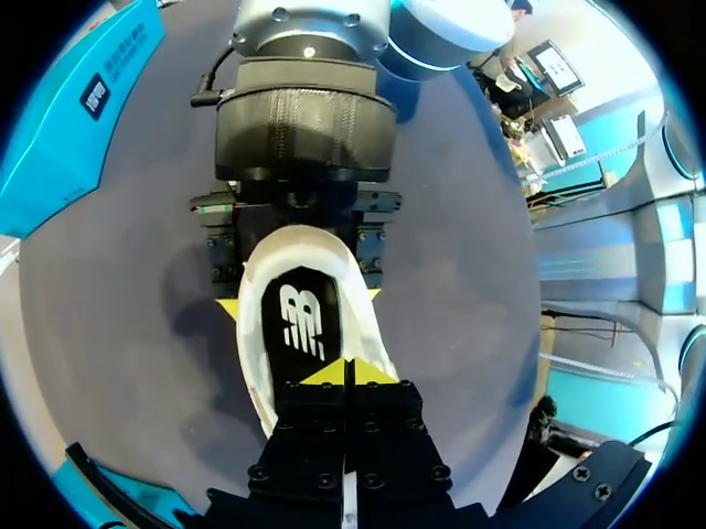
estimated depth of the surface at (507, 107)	55.2 inches
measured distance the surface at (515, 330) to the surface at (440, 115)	13.7 inches
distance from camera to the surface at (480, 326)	10.4 inches
